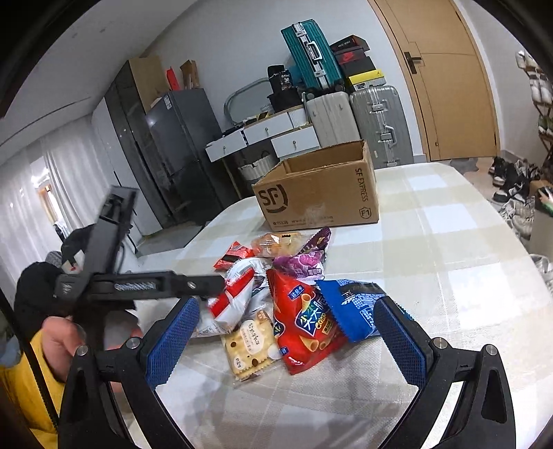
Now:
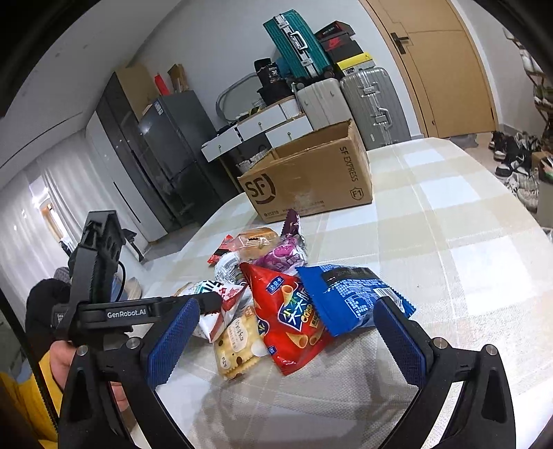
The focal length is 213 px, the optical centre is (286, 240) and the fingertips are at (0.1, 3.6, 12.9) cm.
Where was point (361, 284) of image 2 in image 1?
[372, 298]
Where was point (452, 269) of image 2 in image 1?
[448, 289]
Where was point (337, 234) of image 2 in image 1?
[344, 249]
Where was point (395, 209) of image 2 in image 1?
[399, 231]
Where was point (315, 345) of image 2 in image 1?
[324, 350]
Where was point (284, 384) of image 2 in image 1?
[295, 384]
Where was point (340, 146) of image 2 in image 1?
[355, 167]
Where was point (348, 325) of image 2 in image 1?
[363, 334]
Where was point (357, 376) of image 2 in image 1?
[363, 378]
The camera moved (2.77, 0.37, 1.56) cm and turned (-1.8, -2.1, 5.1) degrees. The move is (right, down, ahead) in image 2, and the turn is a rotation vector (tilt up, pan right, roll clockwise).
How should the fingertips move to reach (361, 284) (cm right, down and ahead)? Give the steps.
Match in image 1: (372, 298)
Lens distortion: too large to triangulate
Depth: about 14.3 cm
Right of the camera: about 5.4 cm
Down from the camera: about 3.2 cm
Offset = (right, down, depth) - fingertips = (5.4, 3.2, 14.3) - (0.1, 3.6, 12.9) = (5.3, -0.4, 1.4) cm
If I closed now, would that point be between the fingertips? no
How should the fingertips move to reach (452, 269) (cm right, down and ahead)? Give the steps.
Match in image 1: (448, 289)
Lens distortion: too large to triangulate
Depth: about 14.8 cm
Right of the camera: about 15.1 cm
Down from the camera: about 2.6 cm
Offset = (right, down, depth) - fingertips = (15.1, 2.6, 14.8) - (0.1, 3.6, 12.9) = (15.0, -1.0, 1.9) cm
If I closed now, would that point be between the fingertips? no
